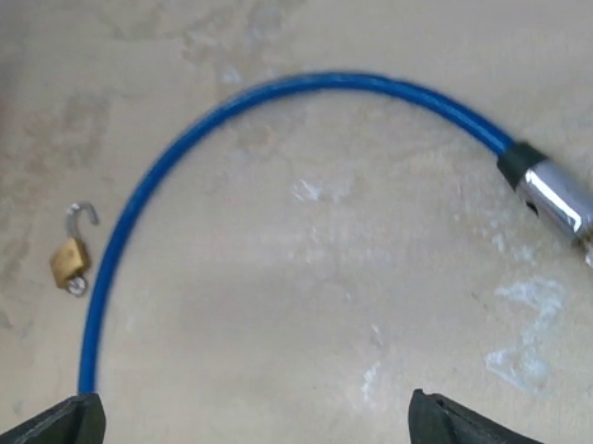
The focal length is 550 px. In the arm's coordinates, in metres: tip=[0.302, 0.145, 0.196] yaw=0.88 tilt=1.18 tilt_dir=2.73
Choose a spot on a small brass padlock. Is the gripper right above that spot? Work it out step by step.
Small brass padlock: at (69, 261)
Spot straight below the gripper: (448, 422)
Error right in the picture ≈ -0.308 m
Error up in the picture ≈ 0.145 m
Picture right, in the arm's axes = (cos(yaw), sin(yaw)) = (cos(0.88), sin(0.88)) = (0.637, 0.771)
Picture up, in the arm's axes = (-sin(yaw), cos(yaw)) = (-0.771, 0.637)
Move = error right × picture right + error up × picture up = -0.308 × (0.637, 0.771) + 0.145 × (-0.771, 0.637) = (-0.308, -0.145) m
Goal = tip + move = (0.302, 0.145) + (-0.308, -0.145) = (-0.006, 0.000) m
Length of the move = √((-0.308)² + (-0.145)²) = 0.340 m
Lined up (within 0.02 m)? 0.340 ≥ 0.02, so no
